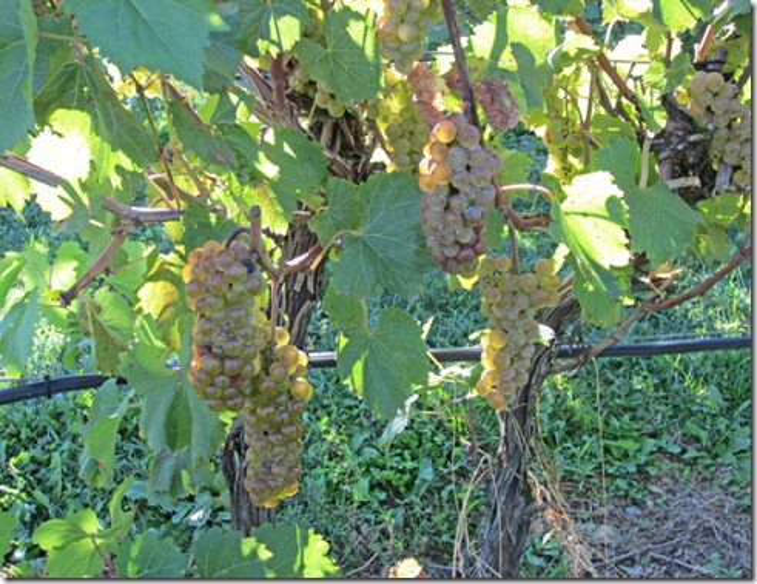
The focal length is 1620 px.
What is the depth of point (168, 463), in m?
1.380
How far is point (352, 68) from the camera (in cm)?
113.2
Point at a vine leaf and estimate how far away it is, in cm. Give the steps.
Position in the image: (170, 406)
Edges: (139, 328), (193, 467)
Size in the image = √((193 - 139)² + (467 - 328)²) = 149 px
Physical size ≈ 11.0 cm
Depth = focal length · physical size / size in the image = 1620 · 11.0 / 149 = 119.6 cm
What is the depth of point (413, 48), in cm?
105.6
